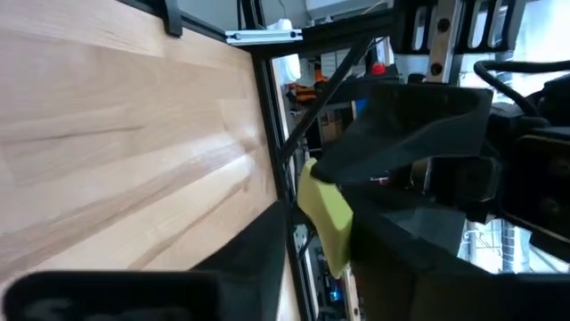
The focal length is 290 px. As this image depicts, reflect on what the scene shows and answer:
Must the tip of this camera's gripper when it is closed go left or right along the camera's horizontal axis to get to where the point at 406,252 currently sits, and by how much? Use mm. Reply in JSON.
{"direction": "right", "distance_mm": 17}

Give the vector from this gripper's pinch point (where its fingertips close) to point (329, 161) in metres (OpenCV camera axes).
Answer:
(0.006, -0.019, 0.004)

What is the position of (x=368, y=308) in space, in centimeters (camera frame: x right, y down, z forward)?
(2.4, 4.2, 8.3)

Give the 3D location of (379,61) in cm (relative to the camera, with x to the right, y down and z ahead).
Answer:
(78.9, -85.1, 242.3)

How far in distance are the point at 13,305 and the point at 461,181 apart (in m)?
0.173

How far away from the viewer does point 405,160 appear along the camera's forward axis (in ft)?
0.406

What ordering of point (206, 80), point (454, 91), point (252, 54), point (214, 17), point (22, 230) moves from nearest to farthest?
point (454, 91) < point (22, 230) < point (206, 80) < point (214, 17) < point (252, 54)

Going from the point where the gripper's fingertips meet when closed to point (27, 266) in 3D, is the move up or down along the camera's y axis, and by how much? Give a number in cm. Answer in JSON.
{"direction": "down", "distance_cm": 4.2}

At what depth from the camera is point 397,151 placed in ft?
0.393

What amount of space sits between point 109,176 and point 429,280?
23.9 cm

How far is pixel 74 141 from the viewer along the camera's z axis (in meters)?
0.200

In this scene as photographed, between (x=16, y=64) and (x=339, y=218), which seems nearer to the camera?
(x=339, y=218)

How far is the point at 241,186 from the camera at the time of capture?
0.458m

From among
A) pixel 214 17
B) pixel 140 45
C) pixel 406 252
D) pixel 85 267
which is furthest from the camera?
pixel 214 17

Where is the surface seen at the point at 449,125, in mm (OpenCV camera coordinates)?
(71, -16, 125)

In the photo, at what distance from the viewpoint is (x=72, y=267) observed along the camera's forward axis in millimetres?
189

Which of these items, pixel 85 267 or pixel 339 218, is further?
pixel 85 267

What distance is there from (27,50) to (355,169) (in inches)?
8.40

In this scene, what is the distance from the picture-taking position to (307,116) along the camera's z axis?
1.886ft

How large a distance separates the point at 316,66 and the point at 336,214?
9.219ft

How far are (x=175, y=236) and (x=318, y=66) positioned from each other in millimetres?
2675

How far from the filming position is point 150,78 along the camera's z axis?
28.3cm

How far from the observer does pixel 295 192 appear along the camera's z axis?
0.666m

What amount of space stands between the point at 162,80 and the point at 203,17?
0.156m

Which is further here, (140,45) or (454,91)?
(140,45)

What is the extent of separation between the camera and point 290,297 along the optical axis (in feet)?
2.048

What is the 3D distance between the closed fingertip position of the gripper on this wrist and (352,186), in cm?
4.7
